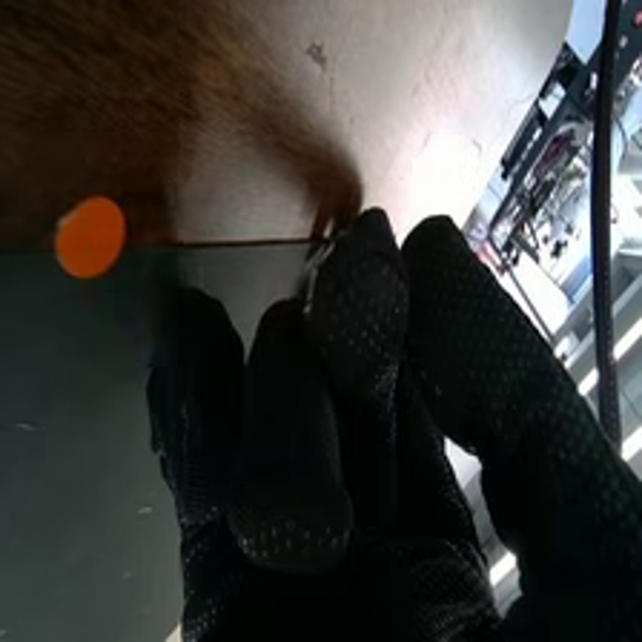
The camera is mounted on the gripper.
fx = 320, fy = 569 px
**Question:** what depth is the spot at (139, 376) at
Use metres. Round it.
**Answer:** 0.10 metres

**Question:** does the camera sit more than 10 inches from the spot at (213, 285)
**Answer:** No

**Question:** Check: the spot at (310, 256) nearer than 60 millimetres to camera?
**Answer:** No

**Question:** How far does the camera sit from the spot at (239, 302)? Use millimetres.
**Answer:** 125 millimetres

